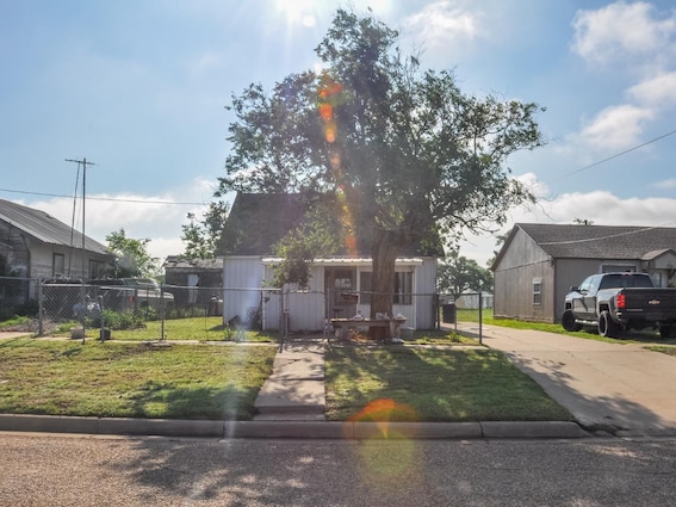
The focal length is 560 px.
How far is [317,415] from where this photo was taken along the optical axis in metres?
7.37

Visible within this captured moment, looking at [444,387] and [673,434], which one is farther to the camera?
[444,387]

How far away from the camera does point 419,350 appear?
1259 cm

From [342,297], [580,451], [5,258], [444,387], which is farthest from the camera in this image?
[5,258]

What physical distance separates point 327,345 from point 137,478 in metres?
8.35

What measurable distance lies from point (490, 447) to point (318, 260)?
1240cm

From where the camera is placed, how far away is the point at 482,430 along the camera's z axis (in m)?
6.90

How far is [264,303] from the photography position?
18.8 metres

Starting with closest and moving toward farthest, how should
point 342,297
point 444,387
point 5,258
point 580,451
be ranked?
point 580,451 < point 444,387 < point 342,297 < point 5,258

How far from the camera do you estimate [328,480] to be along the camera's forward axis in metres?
5.09

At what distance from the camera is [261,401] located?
7825 mm

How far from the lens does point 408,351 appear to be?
12.3 m

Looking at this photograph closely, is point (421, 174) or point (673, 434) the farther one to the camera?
point (421, 174)

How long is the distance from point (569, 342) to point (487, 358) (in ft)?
14.3

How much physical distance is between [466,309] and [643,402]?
34.9 m

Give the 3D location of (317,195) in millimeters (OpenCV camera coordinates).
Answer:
(-501, -1443, 13856)

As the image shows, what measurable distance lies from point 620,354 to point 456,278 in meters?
61.1

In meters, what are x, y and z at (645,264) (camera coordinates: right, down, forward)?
(13.35, 0.46, 24.49)

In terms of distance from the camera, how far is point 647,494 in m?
4.78

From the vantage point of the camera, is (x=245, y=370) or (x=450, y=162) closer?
(x=245, y=370)

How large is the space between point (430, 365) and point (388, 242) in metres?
4.75

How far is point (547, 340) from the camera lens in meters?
15.5

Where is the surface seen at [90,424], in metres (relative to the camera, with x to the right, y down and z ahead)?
(-3.04, 2.09, 6.86)
